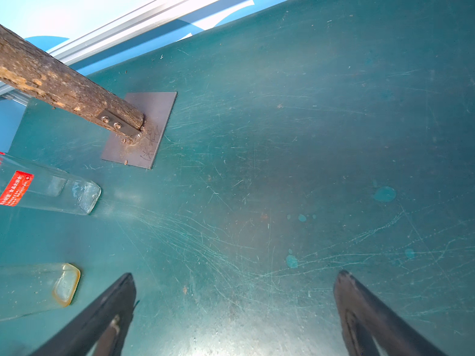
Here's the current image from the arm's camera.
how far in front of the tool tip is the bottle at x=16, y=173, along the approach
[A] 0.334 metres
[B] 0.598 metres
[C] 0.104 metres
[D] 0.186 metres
[D] 0.186 metres
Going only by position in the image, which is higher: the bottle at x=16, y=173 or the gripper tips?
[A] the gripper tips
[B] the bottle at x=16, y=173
[B] the bottle at x=16, y=173
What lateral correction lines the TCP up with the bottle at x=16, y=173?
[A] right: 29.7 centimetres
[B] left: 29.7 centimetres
[B] left: 29.7 centimetres
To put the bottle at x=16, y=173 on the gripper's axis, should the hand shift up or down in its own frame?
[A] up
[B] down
[B] down
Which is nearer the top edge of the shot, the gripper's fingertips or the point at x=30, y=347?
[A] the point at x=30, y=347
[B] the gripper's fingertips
[B] the gripper's fingertips
